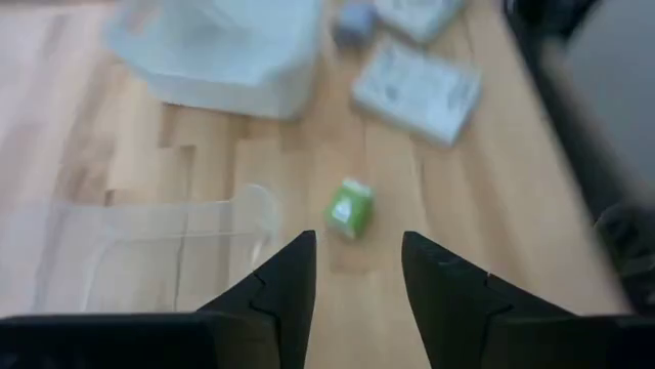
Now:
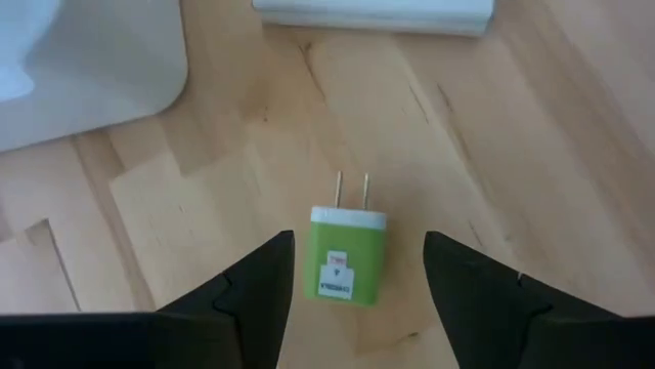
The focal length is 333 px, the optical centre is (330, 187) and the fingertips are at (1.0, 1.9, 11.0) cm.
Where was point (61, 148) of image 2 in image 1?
[221, 116]
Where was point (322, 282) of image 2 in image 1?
[335, 209]
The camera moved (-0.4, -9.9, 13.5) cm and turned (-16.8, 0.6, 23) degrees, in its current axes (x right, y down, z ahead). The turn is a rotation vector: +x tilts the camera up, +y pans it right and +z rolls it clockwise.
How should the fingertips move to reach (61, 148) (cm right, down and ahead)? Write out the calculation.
In image 1: (221, 116)
Lens distortion: small
With the camera's turn undone = (221, 116) rotated by (16.8, -0.6, -23) degrees = (166, 63)
Disparity in x = 166 - 61 = 105 px
Pixels from centre = 166 - 330 = -164 px
Depth = (focal length · move right - pixels from centre · move ahead) / disparity = (333 · (-0.4) - (-164) · 13.5) / 105 = (-133.2 - (-2214)) / 105 = 2080.8 / 105 = 19.8 cm
Right of the camera ≈ -16.2 cm
Down from the camera ≈ -2.4 cm
Offset = (right, down, depth) - fingertips = (-16.2, -2.4, 19.8) - (1.0, 1.9, 11.0) = (-17.2, -4.3, 8.8) cm
Between the fingers? no
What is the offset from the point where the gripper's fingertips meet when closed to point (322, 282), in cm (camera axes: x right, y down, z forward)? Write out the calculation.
In image 1: (335, 209)
Lens distortion: small
With the camera's turn undone = (335, 209) rotated by (16.8, -0.6, -23) degrees = (320, 110)
Disparity in y = 110 - 282 = -172 px
Pixels from centre = 110 - 187 = -77 px
Depth = (focal length · move down - pixels from centre · move ahead) / disparity = (333 · (-9.9) - (-77) · 13.5) / (-172) = (-3296.7 - (-1039.5)) / (-172) = -2257.2 / (-172) = 13.1 cm
Right of the camera = (x - centre x) · depth / focal length = (322 - 330) · 13.1 / 333 = -0.3 cm
Down from the camera = (y - centre y) · depth / focal length = (282 - 187) · 13.1 / 333 = 3.7 cm
Offset = (right, down, depth) - fingertips = (-0.3, 3.7, 13.1) - (1.0, 1.9, 11.0) = (-1.3, 1.8, 2.1) cm
Between the fingers? no
